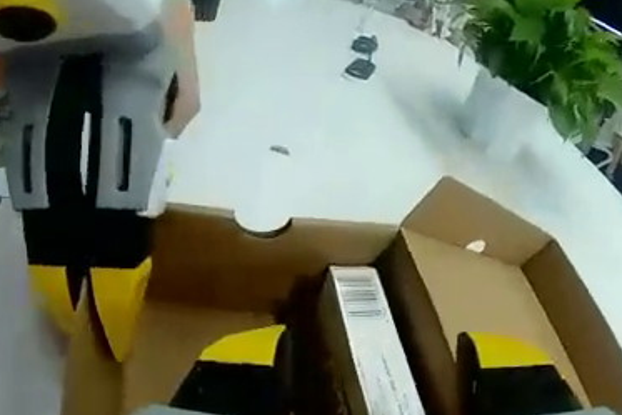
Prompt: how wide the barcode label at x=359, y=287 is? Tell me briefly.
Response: 24 mm or so.

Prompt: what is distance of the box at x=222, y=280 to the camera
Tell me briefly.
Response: 185 mm from the camera.

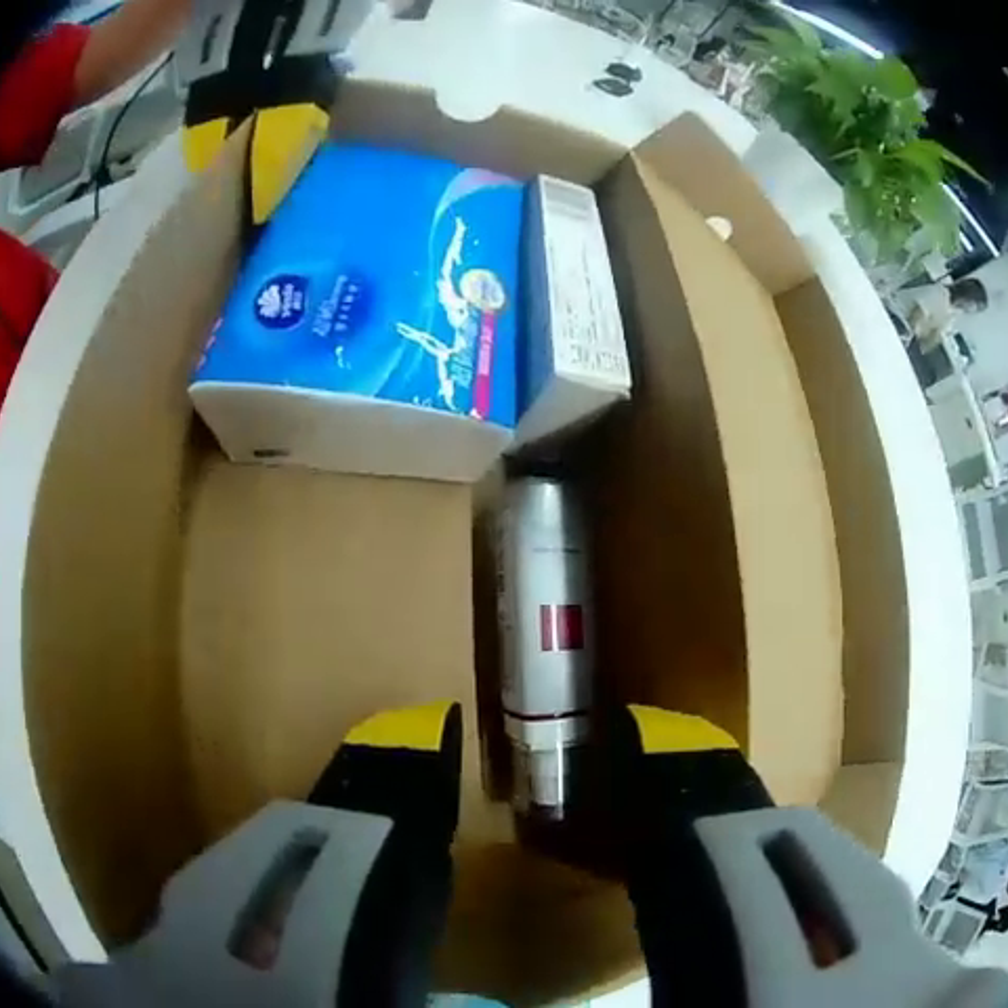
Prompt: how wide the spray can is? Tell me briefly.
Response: 30 mm or so.

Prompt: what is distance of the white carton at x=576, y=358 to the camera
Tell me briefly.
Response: 130 mm from the camera.

